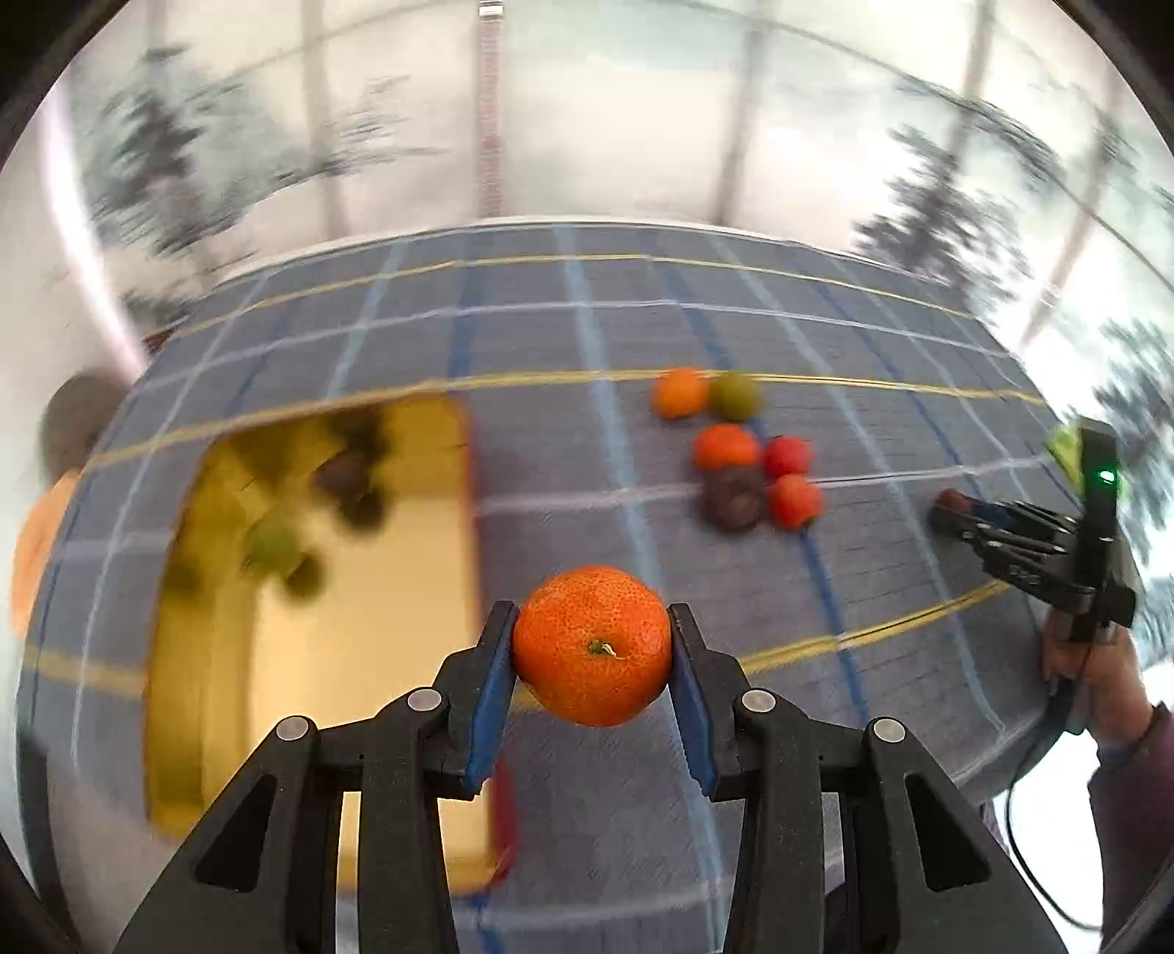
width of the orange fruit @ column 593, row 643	4 centimetres
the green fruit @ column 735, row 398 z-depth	28 centimetres
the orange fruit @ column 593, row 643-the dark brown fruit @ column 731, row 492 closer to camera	the orange fruit
